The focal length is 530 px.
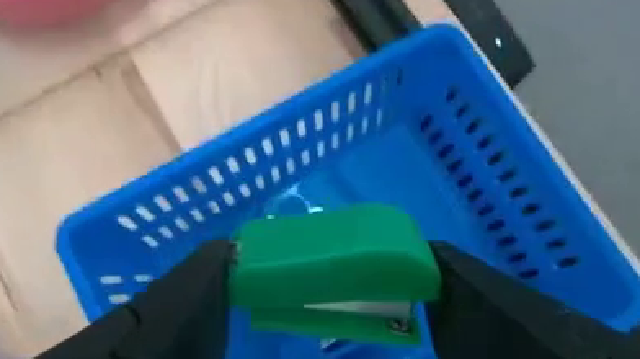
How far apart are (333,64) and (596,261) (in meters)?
0.131

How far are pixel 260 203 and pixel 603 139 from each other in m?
1.105

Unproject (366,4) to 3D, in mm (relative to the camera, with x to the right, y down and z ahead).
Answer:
(20, -77, 232)

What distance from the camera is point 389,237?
94 mm

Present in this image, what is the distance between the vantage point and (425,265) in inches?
3.60

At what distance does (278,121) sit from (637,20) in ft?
4.253

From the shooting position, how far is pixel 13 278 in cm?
21.3

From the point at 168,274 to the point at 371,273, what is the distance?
0.112 ft

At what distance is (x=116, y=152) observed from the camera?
22.8cm

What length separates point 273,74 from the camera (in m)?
0.239

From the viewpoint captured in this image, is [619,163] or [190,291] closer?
[190,291]

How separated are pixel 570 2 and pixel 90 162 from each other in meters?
1.248

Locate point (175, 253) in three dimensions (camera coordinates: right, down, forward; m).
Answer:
(-0.060, 0.030, 0.214)

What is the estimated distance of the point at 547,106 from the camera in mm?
1150

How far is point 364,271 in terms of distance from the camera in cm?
9.2

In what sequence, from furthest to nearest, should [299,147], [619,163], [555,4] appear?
1. [555,4]
2. [619,163]
3. [299,147]

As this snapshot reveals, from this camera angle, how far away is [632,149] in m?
1.134

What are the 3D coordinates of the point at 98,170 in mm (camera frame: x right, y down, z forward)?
(-97, -4, 225)

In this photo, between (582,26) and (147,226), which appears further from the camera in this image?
(582,26)

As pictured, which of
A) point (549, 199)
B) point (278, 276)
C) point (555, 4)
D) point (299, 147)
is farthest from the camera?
point (555, 4)

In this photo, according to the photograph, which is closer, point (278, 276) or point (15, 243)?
point (278, 276)

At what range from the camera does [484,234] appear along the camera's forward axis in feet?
0.714
